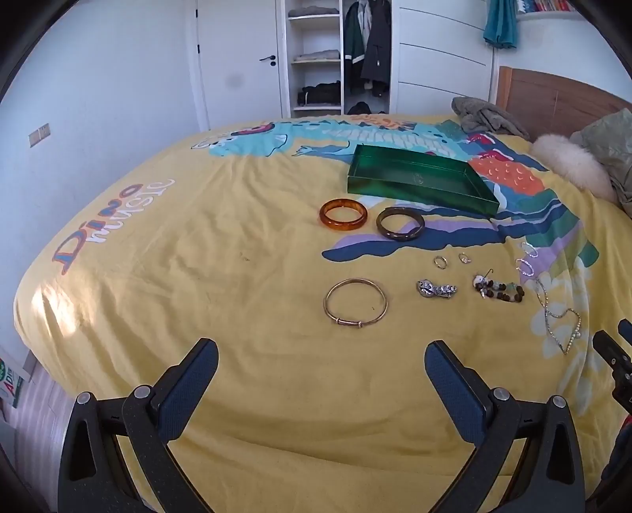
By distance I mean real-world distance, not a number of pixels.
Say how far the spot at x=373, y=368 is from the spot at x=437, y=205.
about 326 millimetres

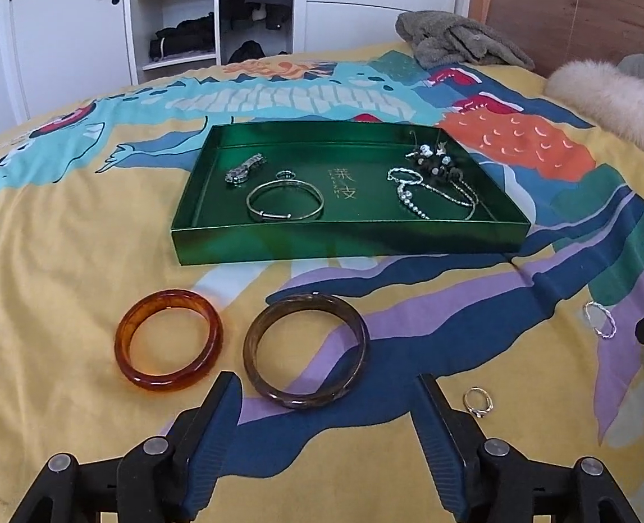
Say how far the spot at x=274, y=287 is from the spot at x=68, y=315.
about 165 millimetres

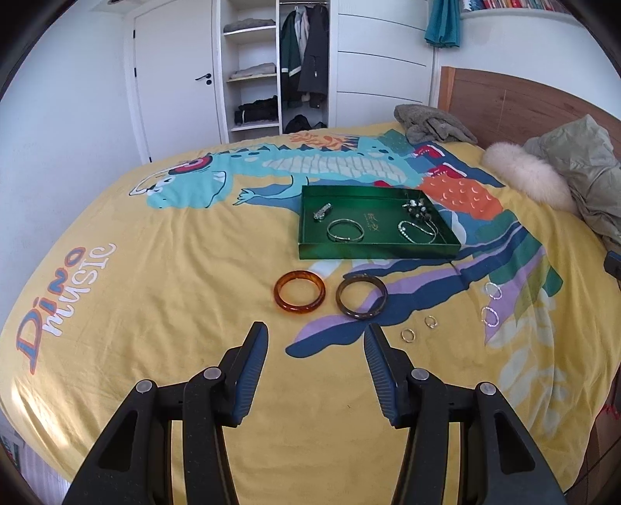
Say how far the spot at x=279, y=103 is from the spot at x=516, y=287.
about 1620 millimetres

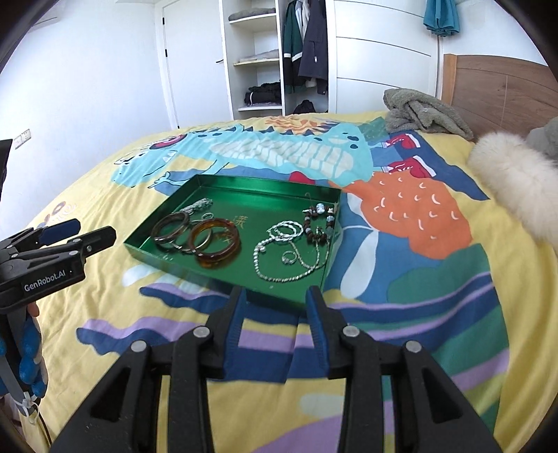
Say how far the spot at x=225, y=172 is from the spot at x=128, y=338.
about 390 millimetres

